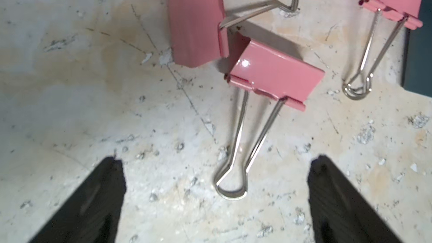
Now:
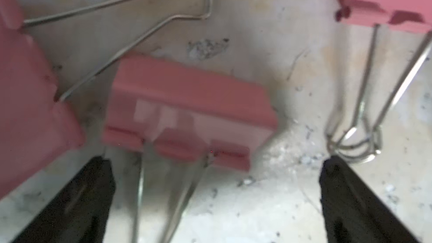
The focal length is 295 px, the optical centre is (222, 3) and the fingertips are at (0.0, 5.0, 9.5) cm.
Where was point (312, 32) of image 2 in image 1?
[339, 15]
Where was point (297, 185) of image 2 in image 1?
[325, 108]
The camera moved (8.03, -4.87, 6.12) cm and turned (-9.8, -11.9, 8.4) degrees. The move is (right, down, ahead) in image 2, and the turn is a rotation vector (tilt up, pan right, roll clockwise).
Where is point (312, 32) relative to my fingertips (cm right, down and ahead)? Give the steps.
In image 1: (339, 15)
Lens distortion: small
With the camera's turn undone = (339, 15) rotated by (9.8, 11.9, -8.4) degrees = (416, -62)
Shift in x = 416 - 312 = 104 px
Pixels from centre = 416 - 222 = 194 px
Depth = (focal length * move right - pixels from centre * move ahead) / shift = (295 * 8.03 - 194 * 6.12) / 104 = (2368.85 - 1187.28) / 104 = 1181.57 / 104 = 11.4 cm
Right of the camera = (x - centre x) * depth / focal length = (312 - 222) * 11.4 / 295 = 3.5 cm
Down from the camera = (y - centre y) * depth / focal length = (32 - 3) * 11.4 / 295 = 1.1 cm
Offset = (right, down, depth) - fingertips = (3.5, 1.1, 11.4) - (0.0, 5.0, 9.5) = (3.5, -3.9, 1.9) cm
Between the fingers? no
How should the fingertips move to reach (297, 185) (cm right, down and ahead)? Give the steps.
In image 1: (325, 108)
Lens distortion: small
With the camera's turn undone = (325, 108) rotated by (9.8, 11.9, -8.4) degrees = (406, 40)
Shift in y = 40 - 185 = -145 px
Pixels from centre = 40 - 3 = 37 px
Depth = (focal length * move down - pixels from centre * move ahead) / shift = (295 * (-4.87) - 37 * 6.12) / (-145) = (-1436.65 - 226.44) / (-145) = -1663.09 / (-145) = 11.5 cm
Right of the camera ~ 3.0 cm
Down from the camera ~ 6.7 cm
Offset = (right, down, depth) - fingertips = (3.0, 6.7, 11.5) - (0.0, 5.0, 9.5) = (3.0, 1.7, 2.0) cm
Between the fingers? no
